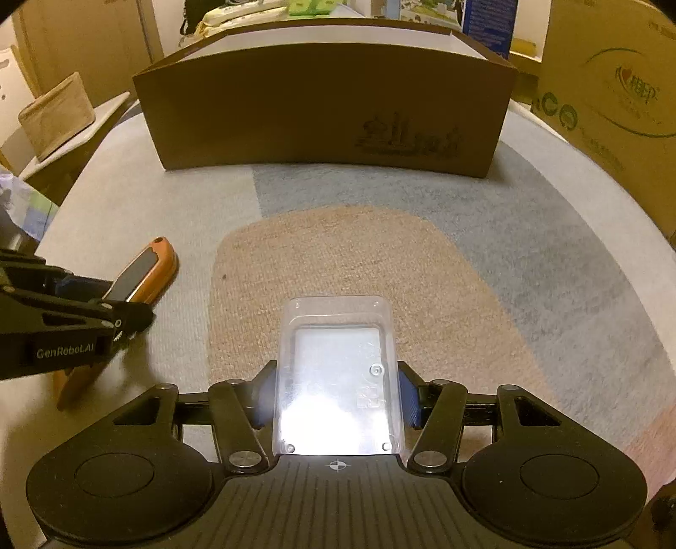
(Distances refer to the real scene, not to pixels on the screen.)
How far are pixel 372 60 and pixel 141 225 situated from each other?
239 millimetres

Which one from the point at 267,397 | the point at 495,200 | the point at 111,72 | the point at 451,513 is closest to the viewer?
the point at 451,513

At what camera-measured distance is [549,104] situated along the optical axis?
0.345 meters

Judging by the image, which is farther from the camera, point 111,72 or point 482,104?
point 111,72

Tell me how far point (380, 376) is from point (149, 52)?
6.371 ft

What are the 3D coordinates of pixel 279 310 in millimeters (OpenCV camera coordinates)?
(-35, 11, 190)

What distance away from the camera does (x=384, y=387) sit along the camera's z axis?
113mm

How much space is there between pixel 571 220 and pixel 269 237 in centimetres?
27.5

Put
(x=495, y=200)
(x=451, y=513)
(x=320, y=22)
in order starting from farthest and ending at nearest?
(x=320, y=22) → (x=495, y=200) → (x=451, y=513)

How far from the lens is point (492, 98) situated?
0.198m

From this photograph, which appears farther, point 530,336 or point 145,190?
point 145,190

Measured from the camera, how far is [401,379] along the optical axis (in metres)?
0.114

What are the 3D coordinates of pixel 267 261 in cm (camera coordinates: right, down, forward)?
(-4.7, -2.1, 21.2)

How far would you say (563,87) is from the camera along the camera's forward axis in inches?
11.71

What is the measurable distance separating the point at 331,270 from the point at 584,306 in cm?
19.2

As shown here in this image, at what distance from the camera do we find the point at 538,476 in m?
0.045

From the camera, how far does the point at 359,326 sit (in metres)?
0.130

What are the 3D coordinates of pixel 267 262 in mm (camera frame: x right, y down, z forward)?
(-47, -20, 211)

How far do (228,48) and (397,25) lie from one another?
0.253 meters

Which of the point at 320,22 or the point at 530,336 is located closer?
the point at 530,336

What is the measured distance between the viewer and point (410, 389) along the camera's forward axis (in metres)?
0.103

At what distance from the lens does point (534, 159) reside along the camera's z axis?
29.5cm

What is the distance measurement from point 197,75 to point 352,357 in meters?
0.256
